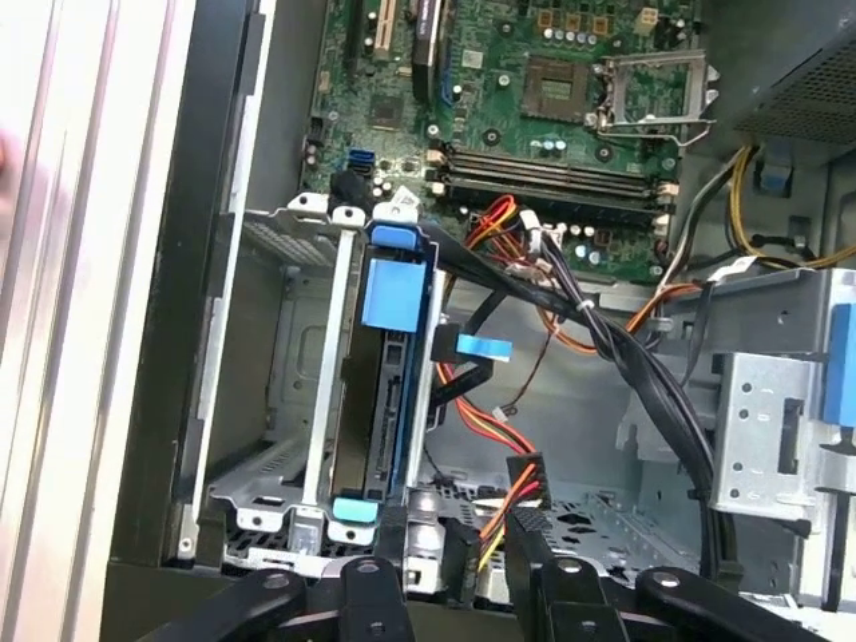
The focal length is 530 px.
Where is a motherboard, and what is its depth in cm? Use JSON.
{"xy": [464, 103], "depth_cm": 35.1}
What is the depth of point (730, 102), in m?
0.307
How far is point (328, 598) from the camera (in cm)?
10.6
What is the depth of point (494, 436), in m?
0.270
